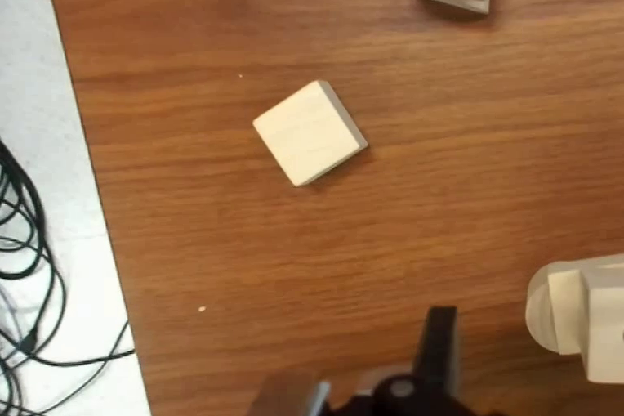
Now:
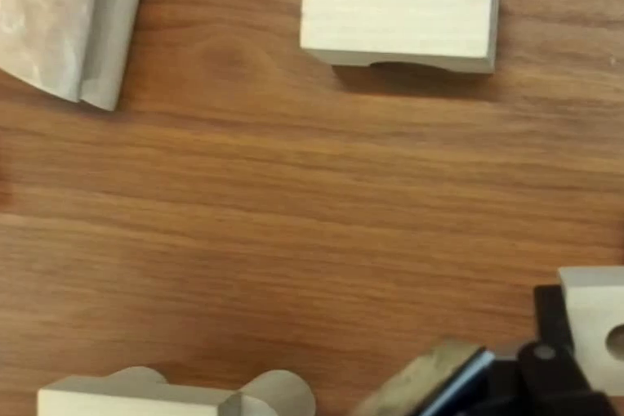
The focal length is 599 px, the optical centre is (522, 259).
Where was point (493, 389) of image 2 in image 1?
on the gripper
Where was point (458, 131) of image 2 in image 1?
out of view
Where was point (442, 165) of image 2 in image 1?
out of view
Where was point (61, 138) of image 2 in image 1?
[440, 56]
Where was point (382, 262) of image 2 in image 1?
out of view
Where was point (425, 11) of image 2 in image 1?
out of view
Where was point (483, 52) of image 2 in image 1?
out of view
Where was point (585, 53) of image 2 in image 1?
out of view
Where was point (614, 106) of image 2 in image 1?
out of view
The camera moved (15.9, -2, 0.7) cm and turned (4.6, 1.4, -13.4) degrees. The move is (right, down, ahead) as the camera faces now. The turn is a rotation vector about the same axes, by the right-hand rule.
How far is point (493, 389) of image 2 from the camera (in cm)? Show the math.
Match in image 1: it moves with the camera, so can't triangulate
Depth by eye ~ 12.1 cm
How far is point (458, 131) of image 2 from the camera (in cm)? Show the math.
Match in image 1: out of view, so can't triangulate
Depth by eye ~ 22.6 cm
